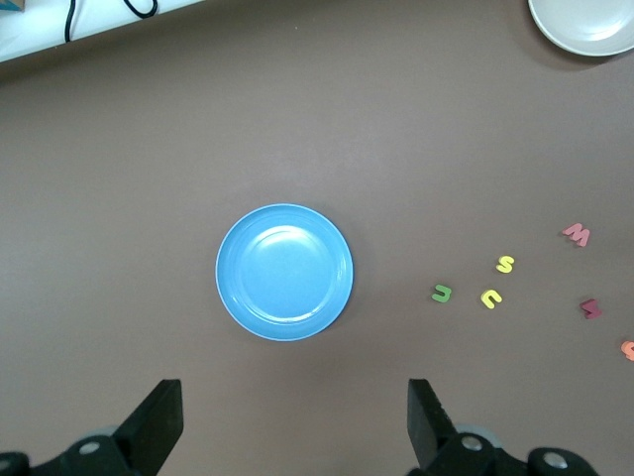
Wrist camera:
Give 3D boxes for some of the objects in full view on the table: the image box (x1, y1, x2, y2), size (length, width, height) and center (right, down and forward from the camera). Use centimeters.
blue plate: [216, 204, 353, 341], [19.3, 19.3, 2.1], [-4.8, 5.0, 56.4] cm

